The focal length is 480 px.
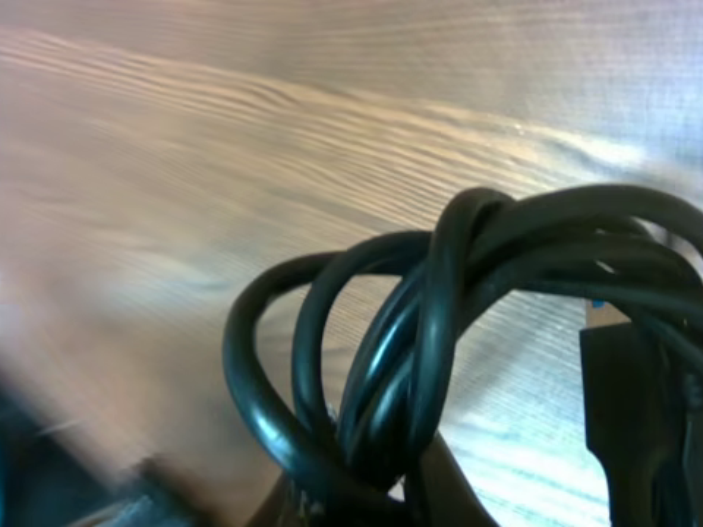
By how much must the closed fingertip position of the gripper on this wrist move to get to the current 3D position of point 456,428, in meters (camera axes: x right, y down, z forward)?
(0.053, 0.060, 0.174)

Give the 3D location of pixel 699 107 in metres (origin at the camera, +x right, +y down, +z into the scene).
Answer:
(0.148, -0.066, 0.189)

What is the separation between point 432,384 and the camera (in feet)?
0.220

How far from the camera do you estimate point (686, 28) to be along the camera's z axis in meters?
0.188

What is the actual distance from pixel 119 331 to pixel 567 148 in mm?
404

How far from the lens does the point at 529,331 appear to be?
23.9cm

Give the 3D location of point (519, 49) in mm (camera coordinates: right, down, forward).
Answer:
(83, -106, 227)

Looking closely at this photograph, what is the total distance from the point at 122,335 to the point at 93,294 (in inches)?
2.12

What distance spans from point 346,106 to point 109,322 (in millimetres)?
314

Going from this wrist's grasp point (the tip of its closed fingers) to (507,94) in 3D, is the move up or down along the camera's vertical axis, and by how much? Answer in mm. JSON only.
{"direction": "up", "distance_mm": 120}

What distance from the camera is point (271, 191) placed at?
12.85 inches

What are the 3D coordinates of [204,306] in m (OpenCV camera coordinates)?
(-0.113, 0.033, 0.378)

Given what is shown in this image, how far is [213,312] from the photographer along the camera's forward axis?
0.373 metres

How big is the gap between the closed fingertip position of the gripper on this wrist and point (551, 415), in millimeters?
178

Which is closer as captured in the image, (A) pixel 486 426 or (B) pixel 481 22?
(B) pixel 481 22

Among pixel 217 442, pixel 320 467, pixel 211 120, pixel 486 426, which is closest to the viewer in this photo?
pixel 320 467

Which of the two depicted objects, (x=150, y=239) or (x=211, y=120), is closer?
(x=211, y=120)

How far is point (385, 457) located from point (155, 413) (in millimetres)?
413

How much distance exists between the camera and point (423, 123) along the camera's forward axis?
259 mm

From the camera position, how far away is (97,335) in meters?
0.469

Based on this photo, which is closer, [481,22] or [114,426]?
[481,22]

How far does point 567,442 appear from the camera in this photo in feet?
0.768

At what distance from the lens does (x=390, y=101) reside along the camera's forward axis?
0.270m

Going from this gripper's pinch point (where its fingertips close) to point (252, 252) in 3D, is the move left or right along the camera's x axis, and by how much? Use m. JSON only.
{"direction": "left", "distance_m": 0.076}

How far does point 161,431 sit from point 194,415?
5.0cm

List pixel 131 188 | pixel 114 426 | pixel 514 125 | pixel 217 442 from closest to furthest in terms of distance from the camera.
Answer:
pixel 514 125, pixel 217 442, pixel 131 188, pixel 114 426

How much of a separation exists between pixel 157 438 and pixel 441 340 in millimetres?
433
